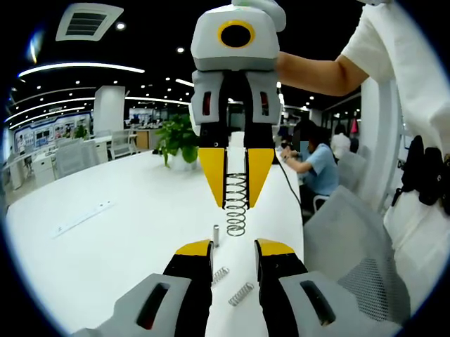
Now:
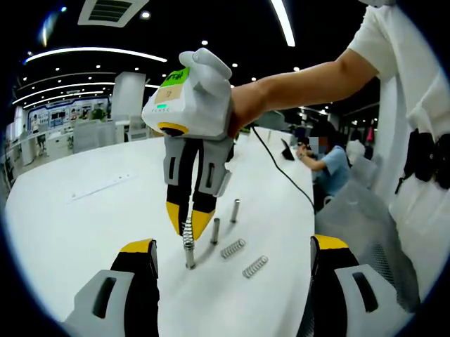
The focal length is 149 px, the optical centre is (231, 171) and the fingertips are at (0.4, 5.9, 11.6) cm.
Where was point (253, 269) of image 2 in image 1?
[239, 297]
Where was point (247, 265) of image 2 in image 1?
[233, 293]
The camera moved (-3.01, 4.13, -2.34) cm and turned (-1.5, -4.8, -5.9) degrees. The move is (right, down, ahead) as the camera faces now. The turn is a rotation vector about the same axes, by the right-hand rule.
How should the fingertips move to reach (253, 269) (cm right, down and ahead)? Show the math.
Same point in image 1: (239, 297)
Lens distortion: too large to triangulate
Estimated depth ~ 21.3 cm
Right of the camera ~ 3.8 cm
Down from the camera ~ 16.9 cm
From the fingertips = (right, down, depth) - fingertips = (3.8, 16.9, 21.3) - (0.4, 5.9, 11.6) = (3.4, 11.0, 9.7) cm
Between the fingers? no
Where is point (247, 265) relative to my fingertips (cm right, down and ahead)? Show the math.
Same point in image 1: (233, 293)
Lens distortion: too large to triangulate
Estimated depth ~ 22.4 cm
Right of the camera ~ 3.0 cm
Down from the camera ~ 16.7 cm
From the fingertips = (right, down, depth) - fingertips = (3.0, 16.7, 22.4) - (0.4, 5.9, 11.6) = (2.6, 10.8, 10.8) cm
Between the fingers? no
